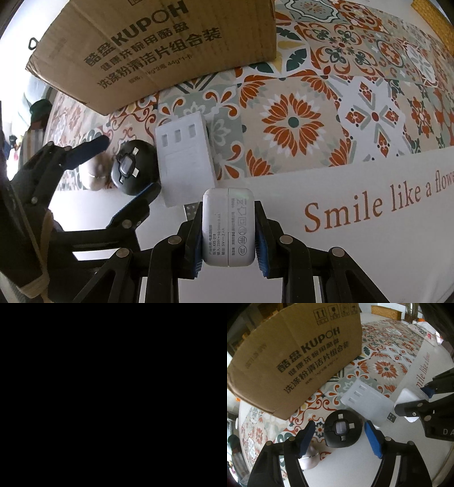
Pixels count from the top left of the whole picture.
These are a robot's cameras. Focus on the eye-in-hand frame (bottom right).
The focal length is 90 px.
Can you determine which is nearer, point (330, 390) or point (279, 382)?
point (279, 382)

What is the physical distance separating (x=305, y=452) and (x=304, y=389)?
100 millimetres

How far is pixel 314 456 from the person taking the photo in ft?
0.325

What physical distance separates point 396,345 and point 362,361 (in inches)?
6.16

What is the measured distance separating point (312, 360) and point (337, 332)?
5.8 cm

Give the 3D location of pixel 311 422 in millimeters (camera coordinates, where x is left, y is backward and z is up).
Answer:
(35, -103, -29)

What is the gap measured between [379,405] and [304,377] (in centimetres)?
12.0

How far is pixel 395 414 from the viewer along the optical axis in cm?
12.4

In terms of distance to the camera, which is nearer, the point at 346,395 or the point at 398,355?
the point at 346,395

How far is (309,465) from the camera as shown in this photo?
0.310 ft

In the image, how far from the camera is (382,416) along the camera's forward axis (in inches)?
4.45

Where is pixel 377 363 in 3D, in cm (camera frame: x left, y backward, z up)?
(-8.5, -17.3, 8.0)

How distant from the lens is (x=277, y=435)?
5.69 inches

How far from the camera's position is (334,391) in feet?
0.533

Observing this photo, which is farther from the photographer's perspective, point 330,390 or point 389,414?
point 330,390

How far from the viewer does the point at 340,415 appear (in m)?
0.116

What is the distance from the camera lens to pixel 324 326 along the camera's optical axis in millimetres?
83
